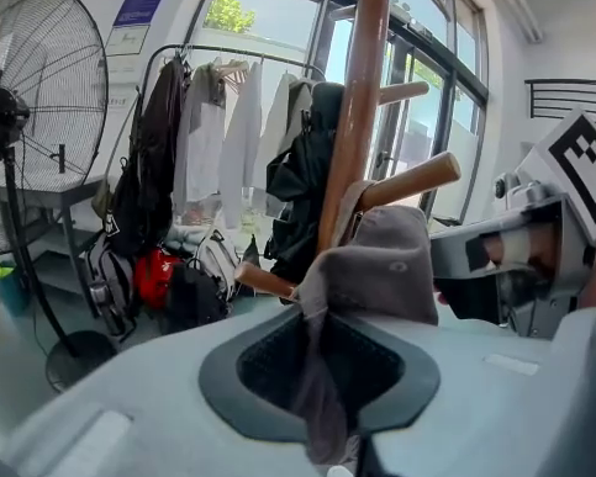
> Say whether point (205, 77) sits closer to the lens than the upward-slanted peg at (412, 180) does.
No.
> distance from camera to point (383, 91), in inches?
5.2 inches.
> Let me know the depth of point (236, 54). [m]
0.697 meters.
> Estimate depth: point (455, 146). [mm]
1626 millimeters.
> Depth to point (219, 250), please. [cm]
93.1 centimeters.
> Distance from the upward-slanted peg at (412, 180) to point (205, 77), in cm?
97.1 centimeters.
